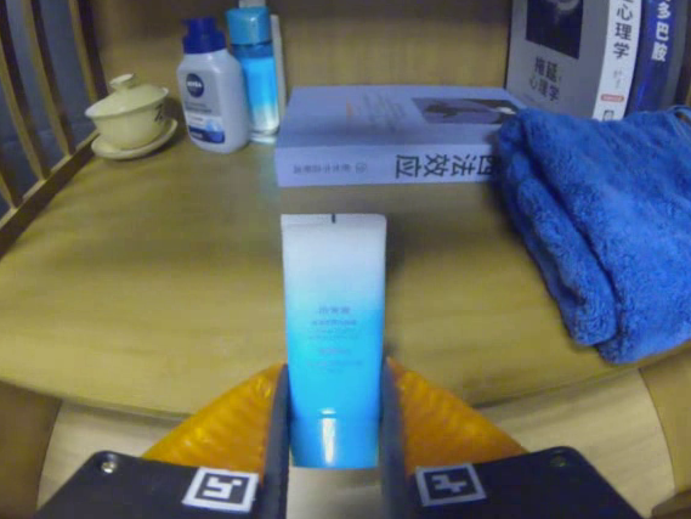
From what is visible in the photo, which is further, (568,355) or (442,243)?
(442,243)

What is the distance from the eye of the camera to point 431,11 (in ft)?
1.06

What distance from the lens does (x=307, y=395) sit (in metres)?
0.13

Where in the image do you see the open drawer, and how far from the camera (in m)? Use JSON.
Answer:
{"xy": [581, 428], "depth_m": 0.228}

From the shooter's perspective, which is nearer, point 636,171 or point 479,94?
point 636,171

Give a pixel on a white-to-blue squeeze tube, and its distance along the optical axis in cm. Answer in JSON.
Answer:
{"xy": [334, 312], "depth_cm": 13.2}

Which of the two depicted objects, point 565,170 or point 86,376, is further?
point 565,170

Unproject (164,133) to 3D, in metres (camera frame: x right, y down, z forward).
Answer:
(-0.175, -0.136, 0.336)

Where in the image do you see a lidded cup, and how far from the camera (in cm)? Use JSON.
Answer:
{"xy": [130, 116], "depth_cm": 29.4}

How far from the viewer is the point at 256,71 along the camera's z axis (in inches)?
11.79

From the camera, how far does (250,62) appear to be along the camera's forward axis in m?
0.29

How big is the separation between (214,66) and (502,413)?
37.1 centimetres

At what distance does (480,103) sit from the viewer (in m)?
0.34

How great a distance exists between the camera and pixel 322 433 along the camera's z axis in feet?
0.42

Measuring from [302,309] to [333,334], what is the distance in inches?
0.56

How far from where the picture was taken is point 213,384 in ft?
0.53

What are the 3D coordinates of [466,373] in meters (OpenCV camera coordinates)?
(0.054, 0.059, 0.165)

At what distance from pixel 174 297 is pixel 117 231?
9.1 cm

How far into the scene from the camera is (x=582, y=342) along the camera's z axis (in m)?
0.16

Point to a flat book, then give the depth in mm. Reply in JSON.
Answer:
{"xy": [388, 136], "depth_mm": 276}

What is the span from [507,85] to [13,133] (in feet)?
1.63

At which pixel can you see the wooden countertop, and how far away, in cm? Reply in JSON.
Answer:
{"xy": [132, 288], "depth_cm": 20.4}

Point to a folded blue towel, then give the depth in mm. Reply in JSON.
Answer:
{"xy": [635, 233], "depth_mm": 144}
